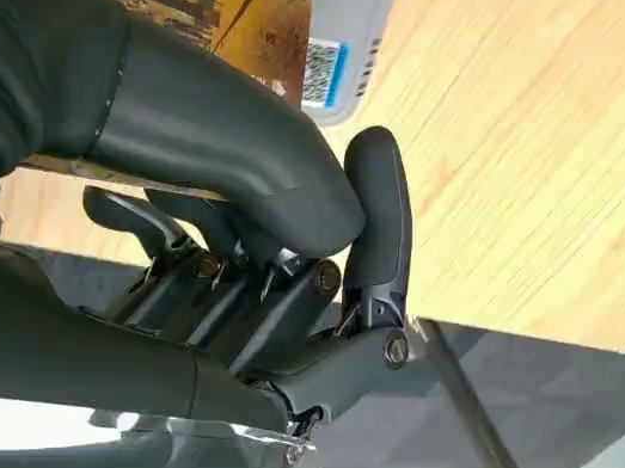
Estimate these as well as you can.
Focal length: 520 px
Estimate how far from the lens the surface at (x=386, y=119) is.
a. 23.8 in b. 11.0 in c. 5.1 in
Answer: b
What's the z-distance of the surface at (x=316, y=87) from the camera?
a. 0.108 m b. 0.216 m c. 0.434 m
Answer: b
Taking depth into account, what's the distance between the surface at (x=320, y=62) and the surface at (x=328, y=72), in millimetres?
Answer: 5 mm
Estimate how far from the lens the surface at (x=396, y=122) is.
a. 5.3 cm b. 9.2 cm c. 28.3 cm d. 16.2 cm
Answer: c
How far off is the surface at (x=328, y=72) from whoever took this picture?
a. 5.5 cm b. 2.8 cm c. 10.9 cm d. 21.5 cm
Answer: d
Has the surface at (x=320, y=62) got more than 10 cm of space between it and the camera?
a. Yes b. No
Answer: a
